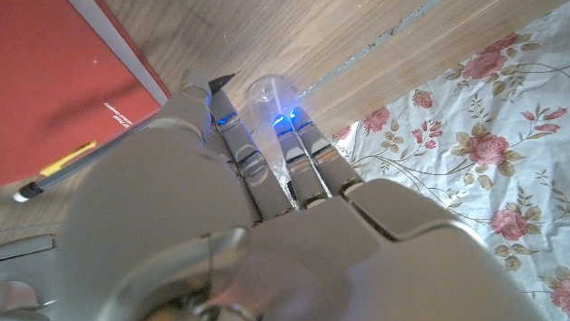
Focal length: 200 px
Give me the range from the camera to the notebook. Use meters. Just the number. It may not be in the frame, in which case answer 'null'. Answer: 0.121
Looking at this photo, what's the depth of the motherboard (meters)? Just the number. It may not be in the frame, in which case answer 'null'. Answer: null
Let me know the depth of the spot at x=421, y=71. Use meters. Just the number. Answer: 0.407
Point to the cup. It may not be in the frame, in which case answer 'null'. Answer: x=268, y=91
